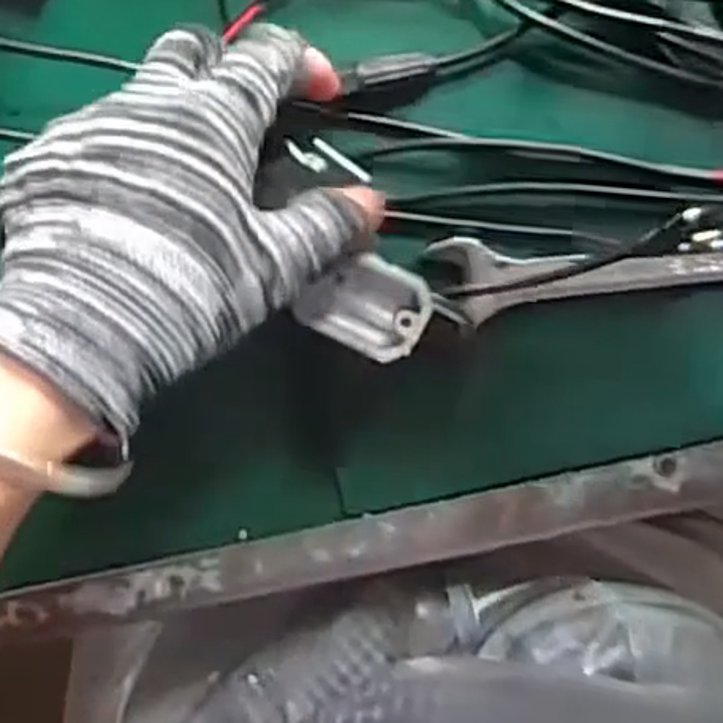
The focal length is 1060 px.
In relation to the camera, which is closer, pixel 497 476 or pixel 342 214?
pixel 342 214

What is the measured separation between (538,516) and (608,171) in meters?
0.113

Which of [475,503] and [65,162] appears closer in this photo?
[65,162]

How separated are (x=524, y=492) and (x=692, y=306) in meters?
0.079

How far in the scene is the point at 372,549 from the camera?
1.174ft

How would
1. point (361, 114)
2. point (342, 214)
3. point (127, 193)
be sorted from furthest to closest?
1. point (361, 114)
2. point (342, 214)
3. point (127, 193)

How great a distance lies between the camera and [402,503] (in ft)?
1.173

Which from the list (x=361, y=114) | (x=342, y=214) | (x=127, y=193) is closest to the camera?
(x=127, y=193)

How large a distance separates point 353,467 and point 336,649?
7.4 centimetres

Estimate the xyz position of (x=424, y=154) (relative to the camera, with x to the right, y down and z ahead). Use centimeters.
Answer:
(2.0, -6.5, 33.8)

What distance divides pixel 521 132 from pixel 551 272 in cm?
4.5

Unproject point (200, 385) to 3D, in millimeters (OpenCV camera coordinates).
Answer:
(-59, 9, 384)

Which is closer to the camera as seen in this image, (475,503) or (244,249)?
(244,249)

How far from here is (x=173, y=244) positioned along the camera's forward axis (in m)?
0.251

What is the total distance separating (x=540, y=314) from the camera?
34.8 cm

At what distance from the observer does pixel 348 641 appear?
0.384 m

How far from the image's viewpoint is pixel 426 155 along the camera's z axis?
1.111 ft

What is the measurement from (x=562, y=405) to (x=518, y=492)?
0.105 ft

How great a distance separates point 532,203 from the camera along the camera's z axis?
342 millimetres

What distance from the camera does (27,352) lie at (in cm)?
23.7

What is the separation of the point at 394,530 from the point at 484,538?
0.030 meters

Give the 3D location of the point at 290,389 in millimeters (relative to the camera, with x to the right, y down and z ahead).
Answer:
(-24, 10, 360)

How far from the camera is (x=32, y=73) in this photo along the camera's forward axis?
0.348 metres
